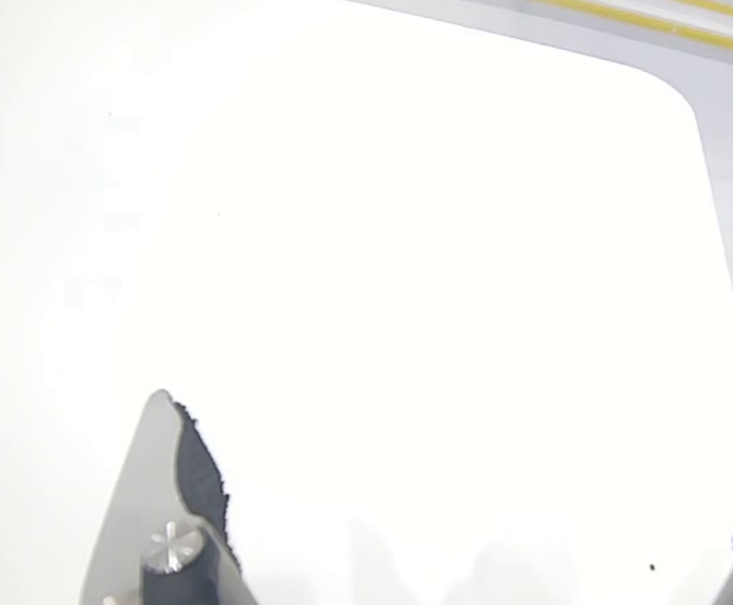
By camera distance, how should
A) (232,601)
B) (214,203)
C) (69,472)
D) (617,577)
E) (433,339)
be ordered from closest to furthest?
(232,601), (617,577), (69,472), (433,339), (214,203)

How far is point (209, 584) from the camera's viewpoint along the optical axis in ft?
0.272

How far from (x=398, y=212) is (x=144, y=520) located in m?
0.236

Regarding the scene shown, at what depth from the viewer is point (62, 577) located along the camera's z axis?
0.202 meters

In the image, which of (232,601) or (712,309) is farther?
(712,309)

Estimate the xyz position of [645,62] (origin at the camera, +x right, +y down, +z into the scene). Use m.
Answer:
(0.948, -0.831, 1.932)

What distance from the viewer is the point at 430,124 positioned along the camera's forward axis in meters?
0.358

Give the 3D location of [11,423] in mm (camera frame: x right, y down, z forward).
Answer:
(-130, 45, 238)

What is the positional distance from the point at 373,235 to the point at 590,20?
219.6 centimetres

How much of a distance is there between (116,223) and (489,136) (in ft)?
0.668

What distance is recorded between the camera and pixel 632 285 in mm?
283

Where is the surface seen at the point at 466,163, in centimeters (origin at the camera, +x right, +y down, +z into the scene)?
(5.7, -7.9, 33.7)

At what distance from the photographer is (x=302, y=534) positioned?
20.9cm

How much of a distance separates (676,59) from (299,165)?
2129mm

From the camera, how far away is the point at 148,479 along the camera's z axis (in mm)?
101

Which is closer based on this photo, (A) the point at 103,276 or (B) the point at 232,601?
(B) the point at 232,601

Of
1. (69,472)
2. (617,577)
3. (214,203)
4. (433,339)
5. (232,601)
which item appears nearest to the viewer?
(232,601)

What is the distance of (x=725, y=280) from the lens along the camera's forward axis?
28.5 cm

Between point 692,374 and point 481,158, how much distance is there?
0.169 meters

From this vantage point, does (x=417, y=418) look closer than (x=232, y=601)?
No

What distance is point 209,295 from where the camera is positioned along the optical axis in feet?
0.905

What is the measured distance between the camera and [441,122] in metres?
0.358

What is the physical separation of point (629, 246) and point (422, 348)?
5.28 inches
